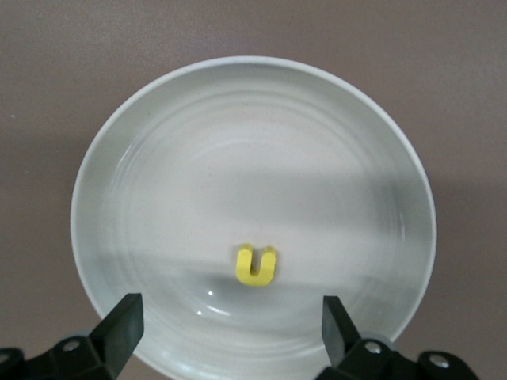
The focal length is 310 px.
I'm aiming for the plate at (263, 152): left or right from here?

Right for the plate at (263, 152).

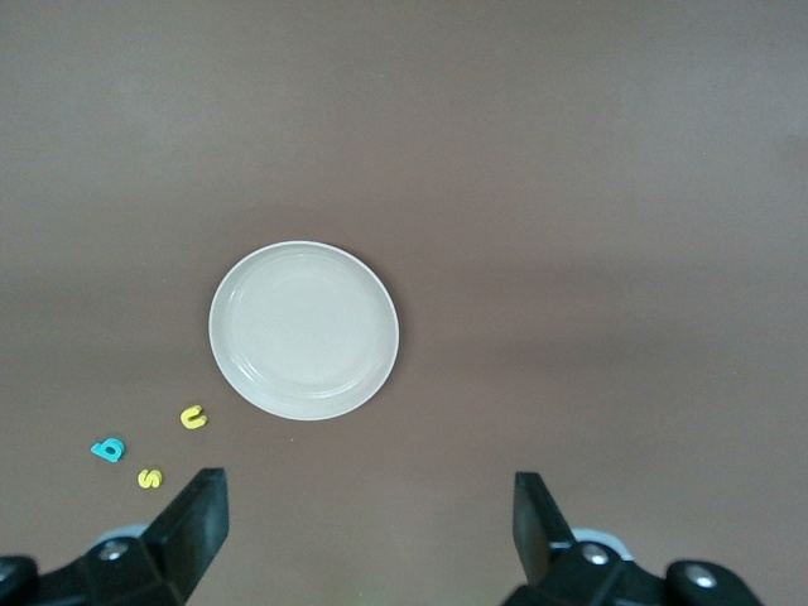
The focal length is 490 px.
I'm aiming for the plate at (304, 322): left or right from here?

Left for the plate at (304, 322).

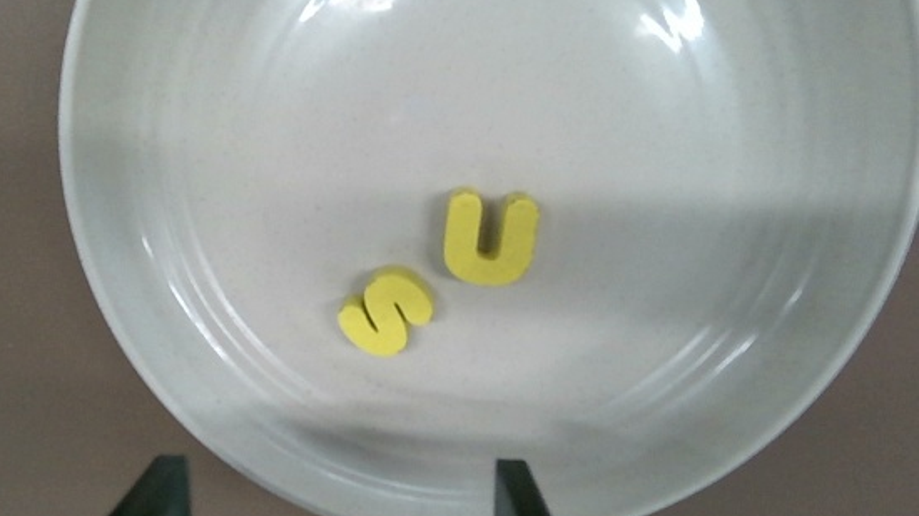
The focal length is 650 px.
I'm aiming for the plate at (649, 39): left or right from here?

Right for the plate at (649, 39).

